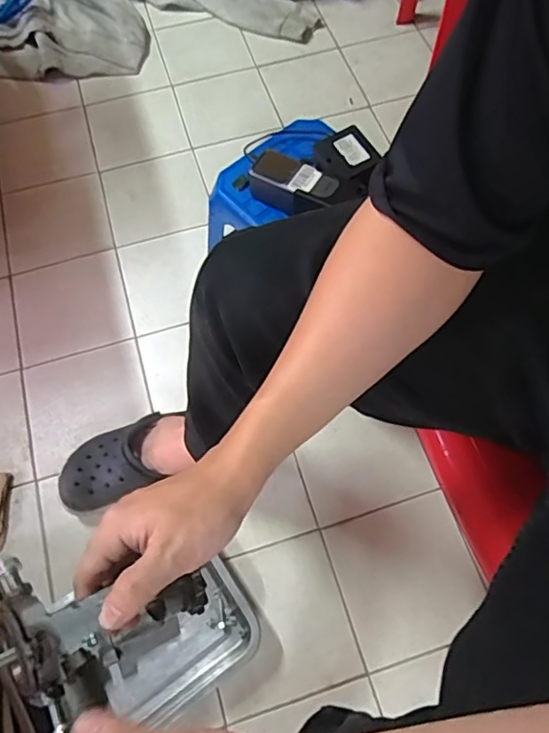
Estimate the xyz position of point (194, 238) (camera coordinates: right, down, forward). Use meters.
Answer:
(-0.157, -0.253, 1.095)

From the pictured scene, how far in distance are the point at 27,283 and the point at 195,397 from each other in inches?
24.02

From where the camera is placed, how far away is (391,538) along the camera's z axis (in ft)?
2.88

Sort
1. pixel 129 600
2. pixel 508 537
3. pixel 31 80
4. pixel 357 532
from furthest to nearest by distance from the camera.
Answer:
1. pixel 31 80
2. pixel 357 532
3. pixel 508 537
4. pixel 129 600

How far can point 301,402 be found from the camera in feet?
1.18

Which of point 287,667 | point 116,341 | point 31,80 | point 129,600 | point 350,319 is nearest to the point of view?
point 129,600

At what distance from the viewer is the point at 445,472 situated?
543 mm

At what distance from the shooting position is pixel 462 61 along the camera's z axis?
0.28 m

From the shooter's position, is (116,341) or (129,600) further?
(116,341)

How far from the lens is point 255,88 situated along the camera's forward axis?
1.29 metres

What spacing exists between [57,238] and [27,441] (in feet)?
1.35

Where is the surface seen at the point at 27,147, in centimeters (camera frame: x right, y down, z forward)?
(-53.3, -47.3, 119.6)

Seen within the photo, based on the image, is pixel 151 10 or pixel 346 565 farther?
pixel 151 10

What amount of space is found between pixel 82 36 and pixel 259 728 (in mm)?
1490

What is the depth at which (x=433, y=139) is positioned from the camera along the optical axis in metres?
0.32

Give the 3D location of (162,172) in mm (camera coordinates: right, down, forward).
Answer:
(-237, -413, 1178)

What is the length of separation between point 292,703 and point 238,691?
0.08 metres

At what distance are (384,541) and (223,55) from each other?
116.8 centimetres

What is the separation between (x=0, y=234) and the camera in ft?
3.61

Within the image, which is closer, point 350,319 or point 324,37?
point 350,319

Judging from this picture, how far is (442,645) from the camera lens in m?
0.81

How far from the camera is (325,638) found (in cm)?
81.7

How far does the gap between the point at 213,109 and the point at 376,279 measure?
1.06 meters
